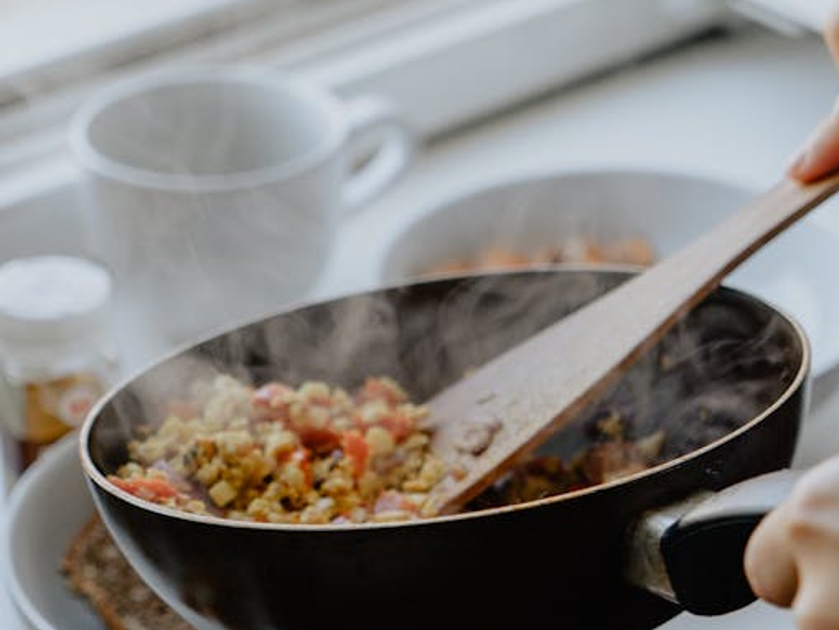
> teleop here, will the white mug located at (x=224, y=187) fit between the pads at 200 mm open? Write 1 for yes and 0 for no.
1
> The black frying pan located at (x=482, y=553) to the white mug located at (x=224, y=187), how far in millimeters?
260 mm.
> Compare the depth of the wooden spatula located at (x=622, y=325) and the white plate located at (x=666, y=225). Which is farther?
The white plate.
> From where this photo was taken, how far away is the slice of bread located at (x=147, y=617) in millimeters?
737 mm.
